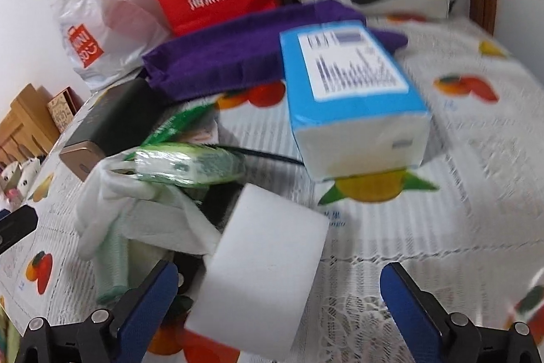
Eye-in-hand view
- Which is further off, the blue tissue pack or the white sponge?
= blue tissue pack
- Before I pick it up, is the small green tissue packet wider than 4.4cm?
= no
- Measure the blue tissue pack seen at (351, 92) to the white sponge seen at (261, 275), straight line. Answer in cm. Leave out the unit.
= 12.1
